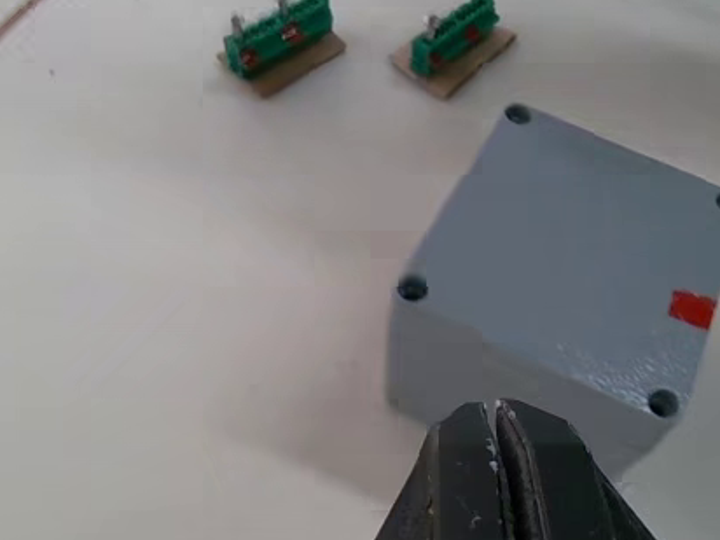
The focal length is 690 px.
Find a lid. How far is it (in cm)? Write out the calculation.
Pixel: (568, 247)
Edges: (416, 246), (708, 334)
Apparent size = √((708 − 416)² + (334 − 246)²) = 305 px
Actual size ≈ 7.1 cm
Distance from the camera = focal length × actual size ÷ apparent size = 690 × 7.1 ÷ 305 = 16.1 cm
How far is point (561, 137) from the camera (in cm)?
18.7
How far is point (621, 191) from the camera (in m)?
0.18
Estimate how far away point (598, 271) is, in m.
0.17
